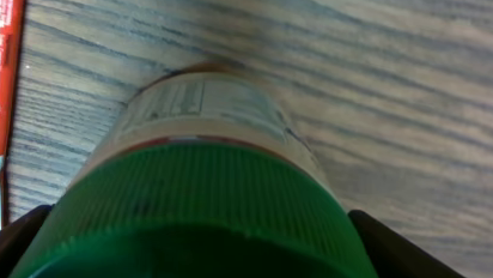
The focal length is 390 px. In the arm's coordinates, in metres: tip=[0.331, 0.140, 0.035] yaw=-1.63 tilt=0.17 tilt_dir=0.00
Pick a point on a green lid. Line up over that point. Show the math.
Green lid: pixel (195, 223)
Spot straight below the gripper: (202, 153)
Gap right in the image ≈ 0.000 m
Gap up in the image ≈ 0.024 m (as if seen from straight overhead; perspective puts the point's pixel below the landing spot)
Image right, in the arm's axes = (cos(yaw), sin(yaw)) = (cos(-1.63), sin(-1.63)) = (-0.059, -0.998)
Image up, in the arm's axes = (-sin(yaw), cos(yaw)) = (0.998, -0.059)
Move = gap right × image right + gap up × image up = 0.000 × (-0.059, -0.998) + 0.024 × (0.998, -0.059) = (0.024, -0.001) m
New position = tip + move = (0.331, 0.140) + (0.024, -0.001) = (0.355, 0.139) m
Distance to move = √(0.024² + (-0.001)²) = 0.024 m
Lined up already (within 0.02 m)? 0.024 ≥ 0.02, so no
